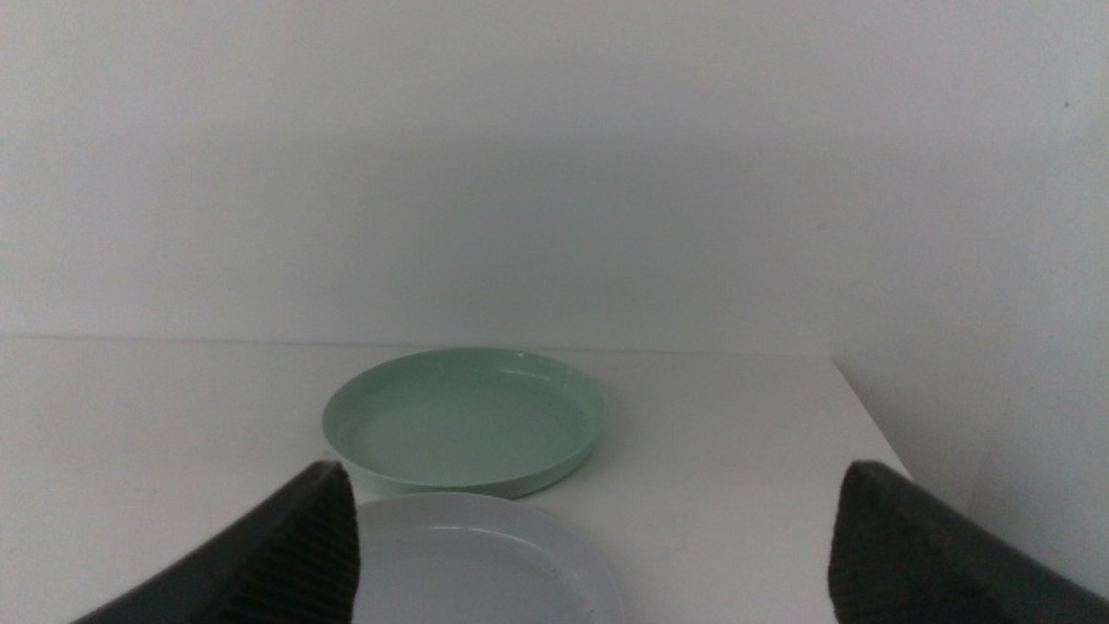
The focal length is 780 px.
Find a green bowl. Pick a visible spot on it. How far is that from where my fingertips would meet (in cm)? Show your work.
Where the fingertips would meet: at (598, 519), depth ≈ 11.9 cm
Green bowl: at (463, 422), depth ≈ 54.3 cm
Forward = object depth - fingertip depth = 54.3 - 11.9 = 42.4 cm
Right of the fingertips ≈ -7.0 cm
Down from the fingertips ≈ 4.6 cm
Total distance = sqrt(forward^2 + right^2 + down^2) = sqrt(42.4^2 + (-7.0)^2 + 4.6^2) = 43.2 cm
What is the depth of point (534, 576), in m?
0.399
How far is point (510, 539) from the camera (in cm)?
42.3
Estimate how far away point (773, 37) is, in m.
0.572
